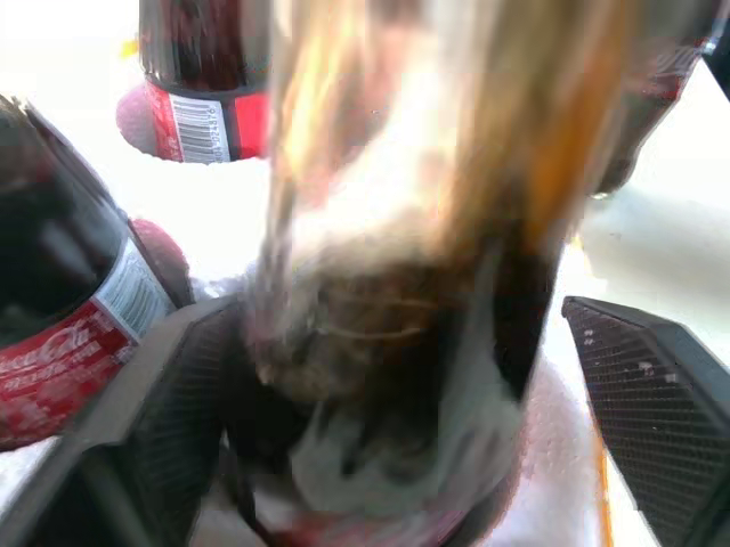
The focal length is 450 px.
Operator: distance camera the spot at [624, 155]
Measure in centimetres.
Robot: 29.1 cm.
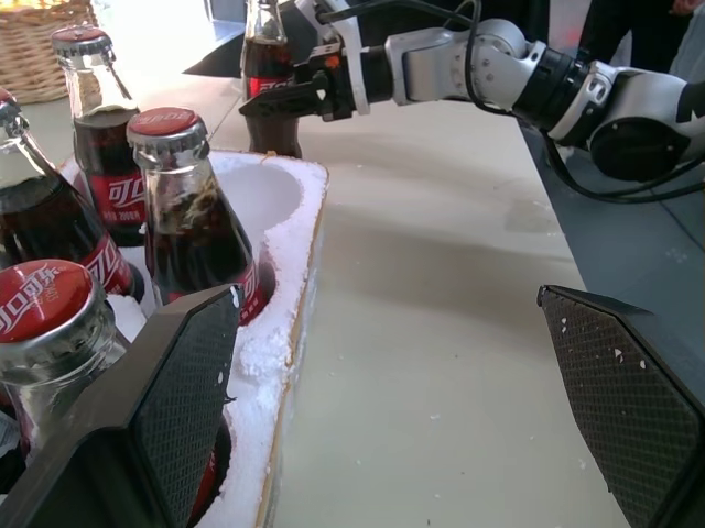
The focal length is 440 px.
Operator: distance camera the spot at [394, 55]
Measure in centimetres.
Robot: 34.9 cm.
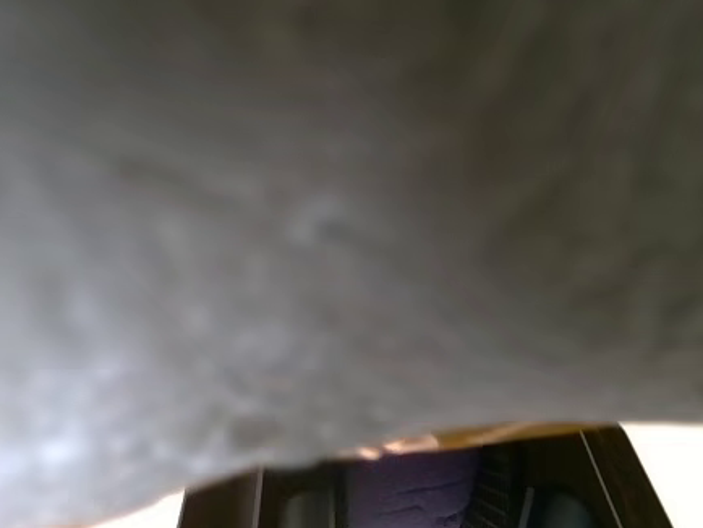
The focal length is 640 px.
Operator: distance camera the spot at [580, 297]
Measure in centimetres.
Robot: 5.0 cm.
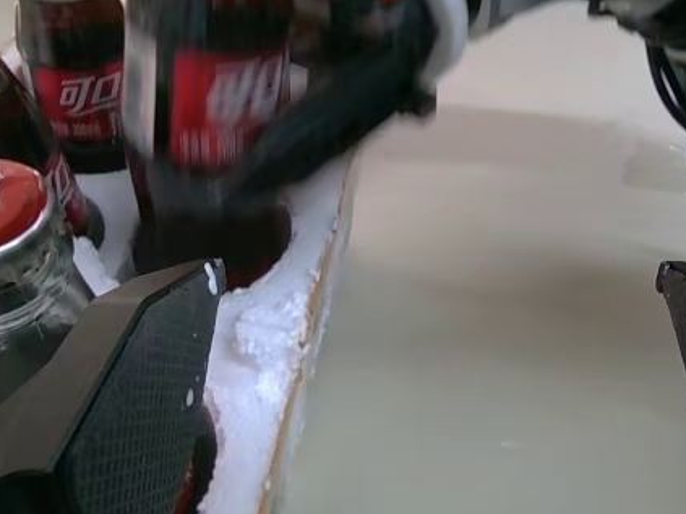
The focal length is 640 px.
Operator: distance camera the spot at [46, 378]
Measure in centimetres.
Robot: 6.8 cm.
